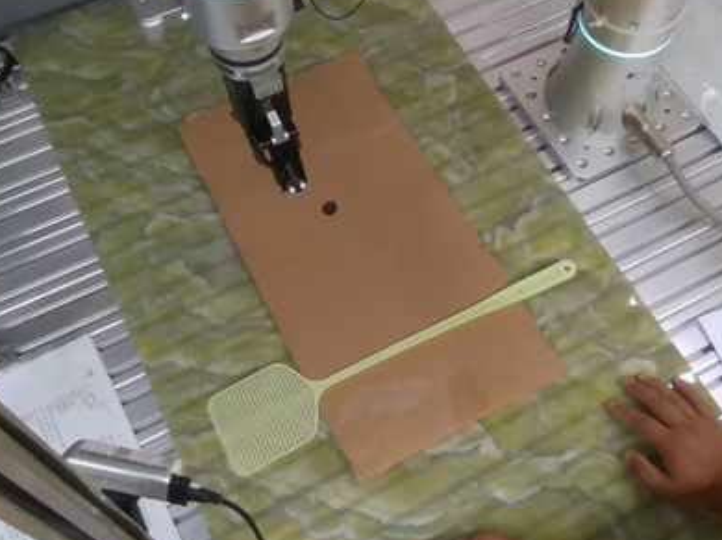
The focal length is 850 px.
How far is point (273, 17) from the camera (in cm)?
73.2
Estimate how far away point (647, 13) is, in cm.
102.2
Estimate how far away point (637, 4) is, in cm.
101.1
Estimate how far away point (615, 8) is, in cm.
103.0
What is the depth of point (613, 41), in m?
1.073
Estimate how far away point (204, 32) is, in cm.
73.4
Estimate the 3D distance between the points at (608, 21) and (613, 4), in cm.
2.8
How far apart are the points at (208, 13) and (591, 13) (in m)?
0.542
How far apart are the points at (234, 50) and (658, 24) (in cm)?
55.2
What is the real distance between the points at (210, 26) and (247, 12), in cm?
3.8
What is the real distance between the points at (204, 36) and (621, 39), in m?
0.552
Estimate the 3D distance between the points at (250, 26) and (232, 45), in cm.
2.7
